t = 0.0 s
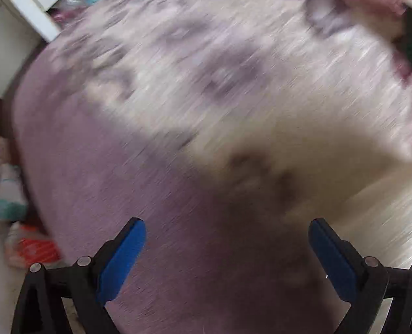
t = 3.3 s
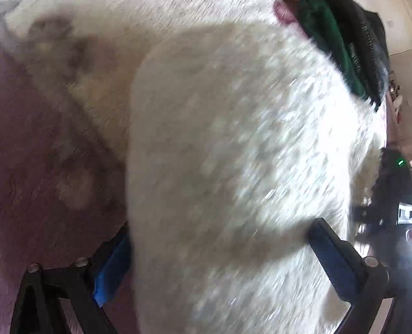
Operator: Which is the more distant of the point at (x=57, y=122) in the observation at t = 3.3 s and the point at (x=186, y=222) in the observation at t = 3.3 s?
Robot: the point at (x=57, y=122) in the observation at t = 3.3 s
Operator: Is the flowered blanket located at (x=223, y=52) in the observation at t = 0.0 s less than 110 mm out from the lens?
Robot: no
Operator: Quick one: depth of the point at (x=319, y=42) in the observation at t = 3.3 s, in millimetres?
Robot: ~309 mm
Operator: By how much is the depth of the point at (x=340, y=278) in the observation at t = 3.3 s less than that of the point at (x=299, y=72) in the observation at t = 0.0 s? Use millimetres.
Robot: 131 mm
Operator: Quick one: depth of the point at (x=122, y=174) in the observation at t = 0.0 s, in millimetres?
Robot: ~212 mm
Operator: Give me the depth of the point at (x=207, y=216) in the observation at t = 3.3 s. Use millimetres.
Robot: ~89 mm
